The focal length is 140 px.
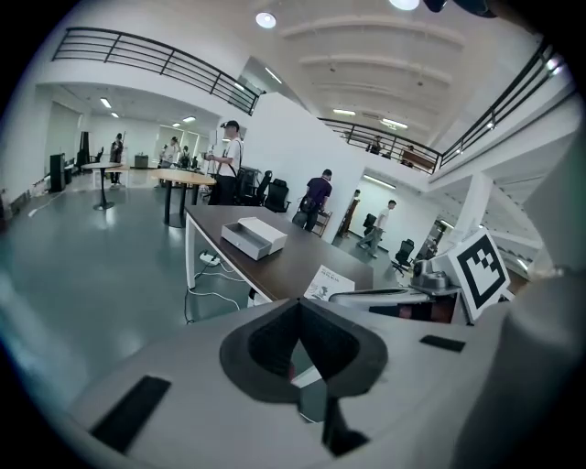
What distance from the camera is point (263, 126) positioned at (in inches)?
136.94

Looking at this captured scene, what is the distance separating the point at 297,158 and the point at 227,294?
10.642 feet

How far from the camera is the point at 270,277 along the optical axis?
0.529m

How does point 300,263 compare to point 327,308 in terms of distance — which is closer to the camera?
point 327,308

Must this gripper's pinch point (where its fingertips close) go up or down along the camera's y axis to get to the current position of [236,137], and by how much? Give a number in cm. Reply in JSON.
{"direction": "up", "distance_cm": 156.2}

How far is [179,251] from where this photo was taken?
4.585 feet

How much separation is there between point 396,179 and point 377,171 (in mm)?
621

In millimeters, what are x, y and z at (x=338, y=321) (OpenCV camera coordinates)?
(25, 52, 71)

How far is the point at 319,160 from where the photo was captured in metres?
3.004

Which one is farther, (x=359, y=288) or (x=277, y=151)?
(x=277, y=151)

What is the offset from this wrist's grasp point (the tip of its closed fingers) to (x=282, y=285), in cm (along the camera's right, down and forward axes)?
(-5.7, 14.9, 40.0)

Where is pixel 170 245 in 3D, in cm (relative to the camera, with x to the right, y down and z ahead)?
(-157.3, 16.7, 139.7)

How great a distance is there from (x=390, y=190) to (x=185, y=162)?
6.925 meters

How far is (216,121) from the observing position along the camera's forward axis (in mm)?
3319

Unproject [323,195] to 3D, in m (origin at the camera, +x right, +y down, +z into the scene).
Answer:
(0.492, -0.647, 2.323)

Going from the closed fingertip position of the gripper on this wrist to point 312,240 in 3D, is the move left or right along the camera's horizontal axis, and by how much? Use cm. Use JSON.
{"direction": "right", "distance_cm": 12.9}

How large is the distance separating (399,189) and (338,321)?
5789 mm

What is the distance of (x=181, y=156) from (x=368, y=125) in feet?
19.450

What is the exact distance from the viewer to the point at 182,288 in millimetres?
1024

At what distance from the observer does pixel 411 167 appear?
3.289m

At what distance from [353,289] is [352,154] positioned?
305.9cm

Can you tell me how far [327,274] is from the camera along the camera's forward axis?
654 millimetres

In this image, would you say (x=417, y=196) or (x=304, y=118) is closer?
(x=304, y=118)

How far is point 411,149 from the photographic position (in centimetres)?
312.7

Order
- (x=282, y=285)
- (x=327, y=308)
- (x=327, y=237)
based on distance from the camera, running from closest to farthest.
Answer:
1. (x=327, y=308)
2. (x=282, y=285)
3. (x=327, y=237)

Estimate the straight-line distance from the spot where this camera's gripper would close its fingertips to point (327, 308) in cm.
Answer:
2.6

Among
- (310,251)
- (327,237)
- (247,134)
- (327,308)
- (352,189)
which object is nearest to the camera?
(327,308)
